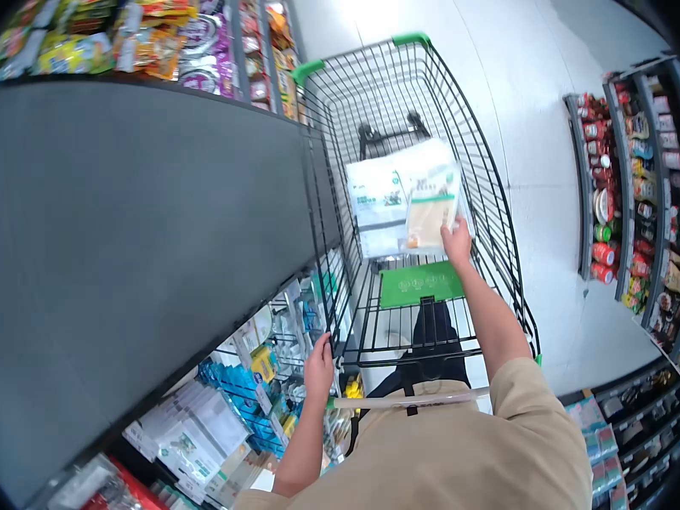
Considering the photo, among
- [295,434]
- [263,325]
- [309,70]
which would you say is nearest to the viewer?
[295,434]

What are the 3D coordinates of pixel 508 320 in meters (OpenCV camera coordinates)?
(0.275, 0.103, 0.351)

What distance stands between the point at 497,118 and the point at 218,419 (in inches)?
66.43

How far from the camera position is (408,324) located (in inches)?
46.25

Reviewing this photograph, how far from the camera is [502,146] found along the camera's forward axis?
1.072 meters

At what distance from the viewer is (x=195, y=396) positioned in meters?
0.551

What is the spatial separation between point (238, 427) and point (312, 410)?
0.291 m

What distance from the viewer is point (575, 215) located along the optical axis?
105.0cm

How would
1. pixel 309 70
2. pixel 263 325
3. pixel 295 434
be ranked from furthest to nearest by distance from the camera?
pixel 263 325 > pixel 309 70 > pixel 295 434

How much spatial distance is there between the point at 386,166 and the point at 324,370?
646mm

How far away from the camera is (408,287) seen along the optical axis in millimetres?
711

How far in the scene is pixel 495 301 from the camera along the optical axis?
397 mm

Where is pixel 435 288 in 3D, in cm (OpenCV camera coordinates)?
(26.1, 8.9, 67.7)

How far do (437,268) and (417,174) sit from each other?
1.005 ft

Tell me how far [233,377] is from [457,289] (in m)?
0.730

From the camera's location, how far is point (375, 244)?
87.3 cm

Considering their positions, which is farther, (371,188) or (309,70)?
(371,188)

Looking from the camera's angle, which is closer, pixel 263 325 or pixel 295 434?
pixel 295 434

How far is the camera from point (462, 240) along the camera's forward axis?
56.4 centimetres

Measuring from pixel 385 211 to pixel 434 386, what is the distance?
552mm

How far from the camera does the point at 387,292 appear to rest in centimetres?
73.5

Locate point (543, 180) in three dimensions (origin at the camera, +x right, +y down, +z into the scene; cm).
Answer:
(109.8, -40.7, 104.6)
